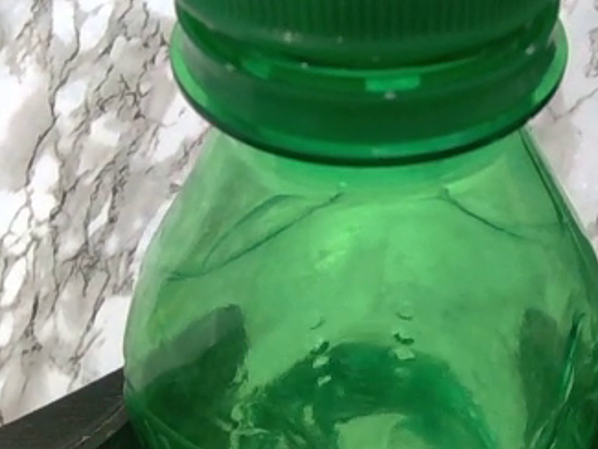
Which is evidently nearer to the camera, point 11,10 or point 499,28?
point 499,28

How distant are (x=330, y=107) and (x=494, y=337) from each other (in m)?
0.033

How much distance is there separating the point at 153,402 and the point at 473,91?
0.176 ft

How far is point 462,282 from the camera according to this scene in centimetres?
7.8

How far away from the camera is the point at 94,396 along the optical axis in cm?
10.1

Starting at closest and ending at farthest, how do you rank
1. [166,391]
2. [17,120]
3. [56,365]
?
[166,391] < [56,365] < [17,120]

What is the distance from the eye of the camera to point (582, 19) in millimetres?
380

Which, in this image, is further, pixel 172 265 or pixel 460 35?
pixel 172 265

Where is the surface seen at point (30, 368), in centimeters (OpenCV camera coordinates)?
(-12.3, 6.7, 35.5)

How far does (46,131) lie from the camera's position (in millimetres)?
382

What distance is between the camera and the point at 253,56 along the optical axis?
6.7cm

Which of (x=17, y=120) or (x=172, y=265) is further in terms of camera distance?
(x=17, y=120)

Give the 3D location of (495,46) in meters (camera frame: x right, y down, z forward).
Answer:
(0.018, -0.017, 0.065)

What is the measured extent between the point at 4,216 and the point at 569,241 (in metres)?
0.335

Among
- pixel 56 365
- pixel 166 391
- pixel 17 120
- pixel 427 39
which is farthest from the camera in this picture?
pixel 17 120

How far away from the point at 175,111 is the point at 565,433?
0.321 metres

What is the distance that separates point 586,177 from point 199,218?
0.317m

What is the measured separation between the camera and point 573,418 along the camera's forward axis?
8.6 cm

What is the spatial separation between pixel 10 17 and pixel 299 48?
37.6cm

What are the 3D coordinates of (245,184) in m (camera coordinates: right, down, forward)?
(-0.006, -0.004, 0.080)

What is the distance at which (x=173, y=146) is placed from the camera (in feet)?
1.235

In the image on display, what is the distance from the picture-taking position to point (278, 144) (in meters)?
0.071

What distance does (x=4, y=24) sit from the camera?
39.7 centimetres
